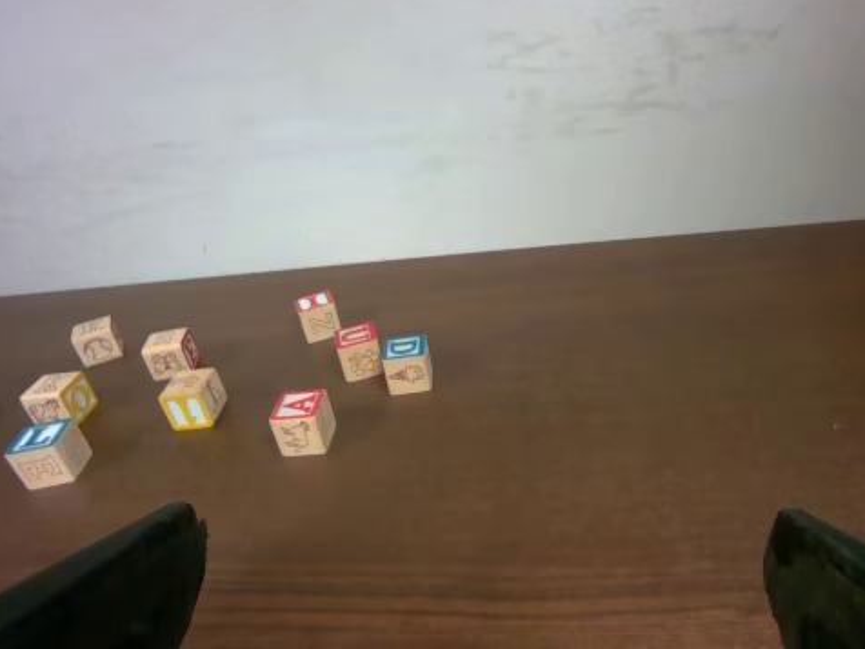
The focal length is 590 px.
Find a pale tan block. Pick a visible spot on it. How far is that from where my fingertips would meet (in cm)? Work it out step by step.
Where the fingertips would meet: pixel (480, 536), depth: about 9.5 cm
Pale tan block: pixel (97, 340), depth: about 50.6 cm
Forward = object depth - fingertip depth = 50.6 - 9.5 = 41.1 cm
Right of the fingertips: about -33.2 cm
Down from the fingertips: about -1.6 cm
Distance = sqrt(forward^2 + right^2 + down^2) = sqrt(41.1^2 + (-33.2)^2 + (-1.6)^2) = 52.9 cm
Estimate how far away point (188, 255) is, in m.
0.649
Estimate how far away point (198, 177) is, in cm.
60.3
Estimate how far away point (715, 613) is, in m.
0.256
